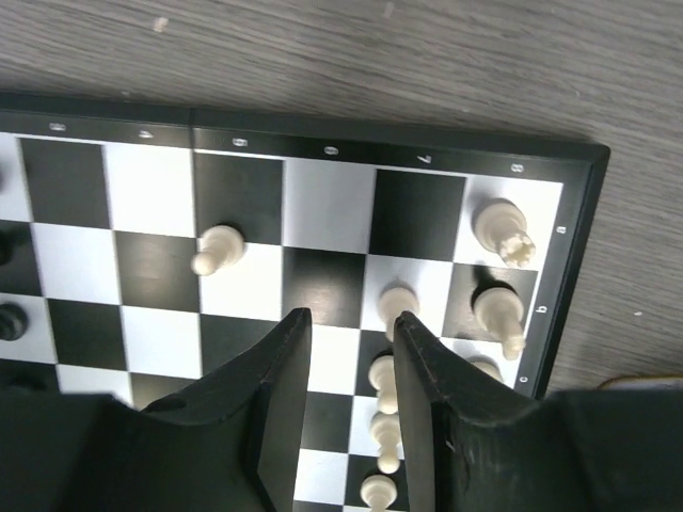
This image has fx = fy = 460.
Aligning the TCP with the white pawn requires a shift to the right.
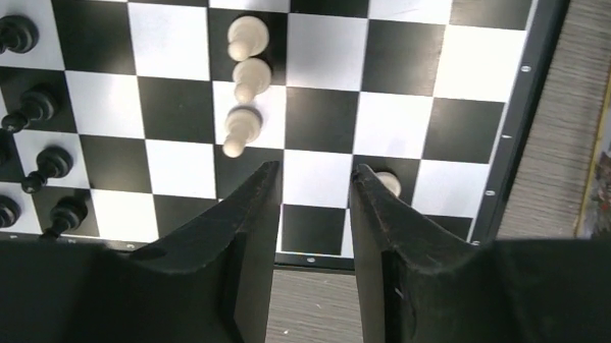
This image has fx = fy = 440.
Aligning the TCP with the board located at 409,56 requires a shift to the right.
